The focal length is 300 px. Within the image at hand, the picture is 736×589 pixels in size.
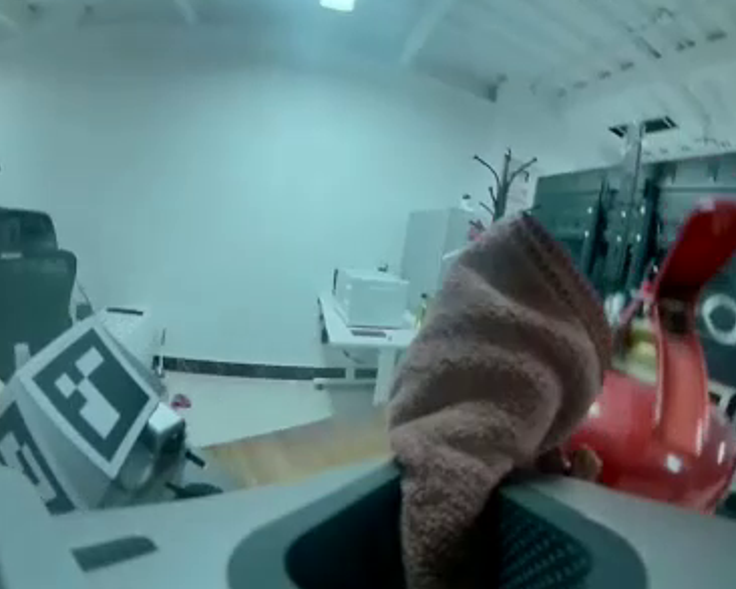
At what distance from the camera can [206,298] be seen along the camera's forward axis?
7.582 ft

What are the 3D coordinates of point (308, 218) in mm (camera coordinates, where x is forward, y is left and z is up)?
(2304, 455, 571)

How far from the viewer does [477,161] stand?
2407 millimetres

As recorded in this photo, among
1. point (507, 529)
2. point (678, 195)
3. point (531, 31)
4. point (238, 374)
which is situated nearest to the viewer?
point (507, 529)

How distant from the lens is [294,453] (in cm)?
62.1

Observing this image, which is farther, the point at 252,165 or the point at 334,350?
the point at 334,350

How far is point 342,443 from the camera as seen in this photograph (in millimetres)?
676

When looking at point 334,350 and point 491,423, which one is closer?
point 491,423

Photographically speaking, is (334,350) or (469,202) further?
(334,350)

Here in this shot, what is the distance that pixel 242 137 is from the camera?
2.123m

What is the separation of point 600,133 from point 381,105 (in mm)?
2129

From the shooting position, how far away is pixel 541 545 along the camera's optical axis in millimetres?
52

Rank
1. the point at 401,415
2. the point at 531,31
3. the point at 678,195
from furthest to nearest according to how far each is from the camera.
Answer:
the point at 531,31 > the point at 678,195 > the point at 401,415

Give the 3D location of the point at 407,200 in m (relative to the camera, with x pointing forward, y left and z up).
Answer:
(2.382, -0.297, 0.762)

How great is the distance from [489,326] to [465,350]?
0.010 m

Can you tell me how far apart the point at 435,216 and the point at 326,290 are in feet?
3.321

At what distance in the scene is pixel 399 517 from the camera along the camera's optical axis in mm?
84

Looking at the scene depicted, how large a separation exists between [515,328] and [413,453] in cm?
4.8

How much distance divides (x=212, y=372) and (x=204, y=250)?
0.970 meters

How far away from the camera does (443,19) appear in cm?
169.9

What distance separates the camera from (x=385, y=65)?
7.097ft

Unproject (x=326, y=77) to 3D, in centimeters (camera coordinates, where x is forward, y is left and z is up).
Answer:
(212.3, 38.4, 166.8)

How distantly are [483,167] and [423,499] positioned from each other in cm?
280.2
